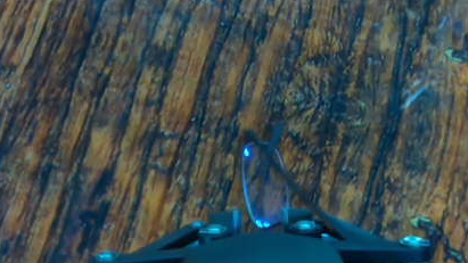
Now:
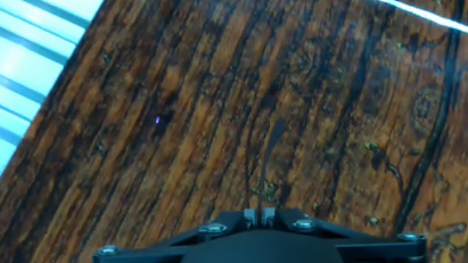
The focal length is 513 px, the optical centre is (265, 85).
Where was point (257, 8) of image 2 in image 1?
[225, 16]
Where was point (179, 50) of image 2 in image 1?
[107, 100]
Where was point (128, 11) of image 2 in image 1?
[17, 44]
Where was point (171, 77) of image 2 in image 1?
[99, 148]
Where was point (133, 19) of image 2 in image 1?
[27, 57]
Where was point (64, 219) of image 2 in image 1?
out of view
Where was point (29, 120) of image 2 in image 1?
out of view
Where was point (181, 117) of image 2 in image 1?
[123, 213]
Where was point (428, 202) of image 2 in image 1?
out of view
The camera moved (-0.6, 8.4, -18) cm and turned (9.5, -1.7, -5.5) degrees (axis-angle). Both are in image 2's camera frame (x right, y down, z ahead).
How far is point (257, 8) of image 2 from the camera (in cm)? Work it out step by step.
In image 1: (225, 16)
Lens distortion: small
With the camera's turn undone = (225, 16) rotated by (-9.5, 1.7, 5.5) degrees = (243, 99)
Parallax in y = 99 - 8 = 91 px
Pixels from centre = 99 - 85 = 14 px
Depth = (focal length × move down - pixels from centre × move ahead) / parallax = (513 × 8.4 - 14 × (-18)) / 91 = (4309.2 - (-252)) / 91 = 4561.2 / 91 = 50.1 cm
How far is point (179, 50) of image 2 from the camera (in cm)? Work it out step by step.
In image 1: (107, 100)
Lens distortion: small
With the camera's turn undone = (107, 100) rotated by (-9.5, 1.7, 5.5) degrees = (116, 171)
Parallax in y = 171 - 50 = 121 px
Pixels from centre = 171 - 85 = 86 px
Depth = (focal length × move down - pixels from centre × move ahead) / parallax = (513 × 8.4 - 86 × (-18)) / 121 = (4309.2 - (-1548)) / 121 = 5857.2 / 121 = 48.4 cm
